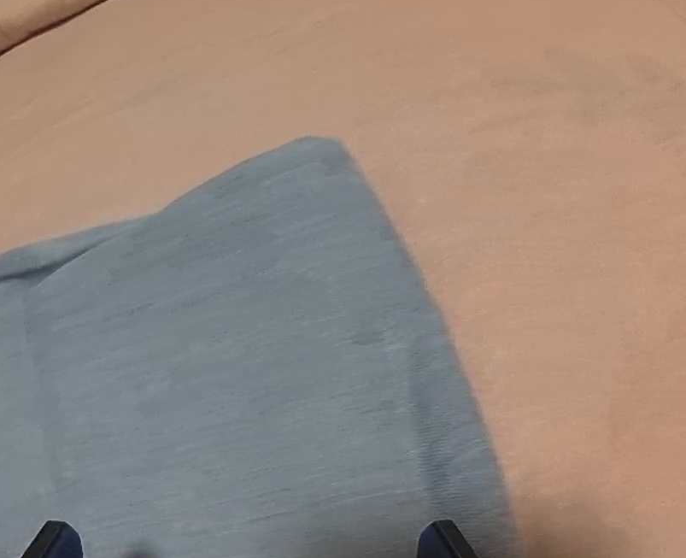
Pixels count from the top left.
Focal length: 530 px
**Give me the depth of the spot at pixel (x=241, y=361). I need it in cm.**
~14.5 cm

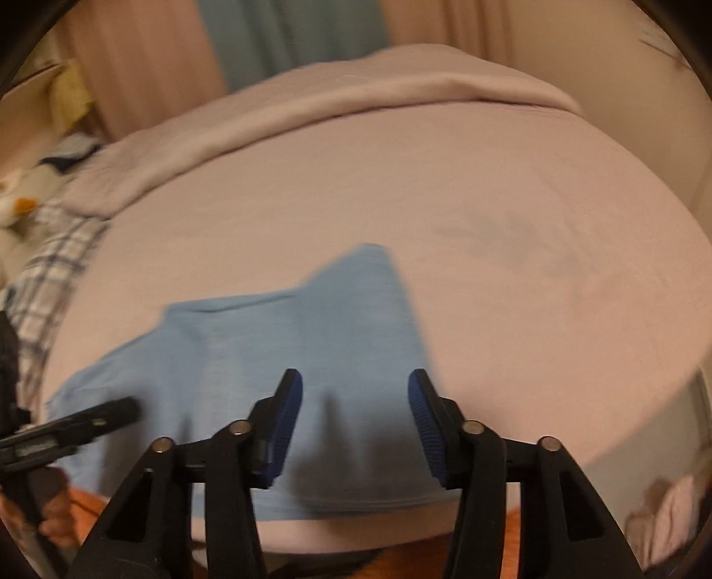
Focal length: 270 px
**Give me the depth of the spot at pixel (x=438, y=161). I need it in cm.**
~32.7 cm

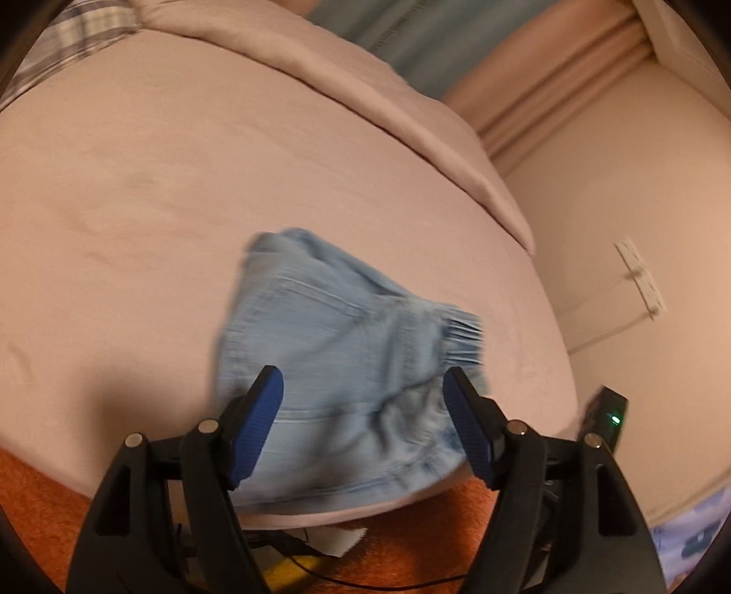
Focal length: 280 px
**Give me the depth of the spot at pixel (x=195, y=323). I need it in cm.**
~15.0 cm

